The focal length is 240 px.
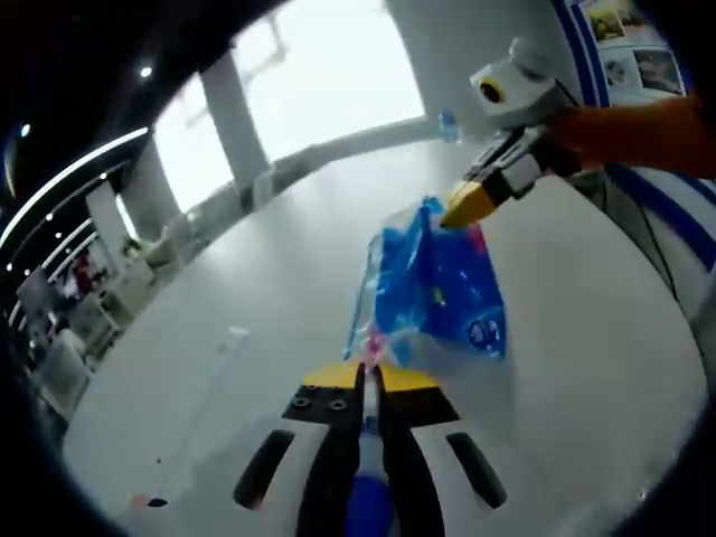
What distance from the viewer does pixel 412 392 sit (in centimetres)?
7.9

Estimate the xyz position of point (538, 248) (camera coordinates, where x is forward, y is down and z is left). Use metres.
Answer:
(0.258, -0.018, -0.228)

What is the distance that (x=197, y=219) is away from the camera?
2.03m

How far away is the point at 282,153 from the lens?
231.9 centimetres

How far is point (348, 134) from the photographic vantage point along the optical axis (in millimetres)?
2047

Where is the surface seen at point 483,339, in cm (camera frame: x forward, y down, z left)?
(15.1, 5.6, -8.4)

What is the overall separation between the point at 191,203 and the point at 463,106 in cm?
407.4

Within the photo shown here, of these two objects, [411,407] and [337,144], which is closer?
[411,407]

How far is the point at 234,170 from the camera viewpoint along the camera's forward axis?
2.55 meters

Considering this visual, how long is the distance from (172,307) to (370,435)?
578 millimetres

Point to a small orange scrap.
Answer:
[137, 503]

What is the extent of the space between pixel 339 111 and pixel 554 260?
89.68 inches

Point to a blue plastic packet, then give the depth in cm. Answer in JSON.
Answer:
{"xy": [433, 290], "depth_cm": 16.2}

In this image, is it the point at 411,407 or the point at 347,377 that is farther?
the point at 347,377

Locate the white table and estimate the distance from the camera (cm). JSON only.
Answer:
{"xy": [213, 368], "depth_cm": 24.0}

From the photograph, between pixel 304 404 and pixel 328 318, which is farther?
pixel 328 318

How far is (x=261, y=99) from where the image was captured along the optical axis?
1.96 meters

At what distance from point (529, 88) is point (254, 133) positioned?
285.4cm

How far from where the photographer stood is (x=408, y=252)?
177mm

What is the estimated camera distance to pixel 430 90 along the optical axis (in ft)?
5.19
